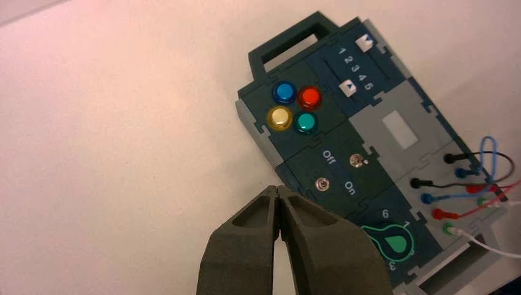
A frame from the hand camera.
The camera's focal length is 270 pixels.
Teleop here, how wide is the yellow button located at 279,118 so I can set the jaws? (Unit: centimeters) 3.0 centimeters.
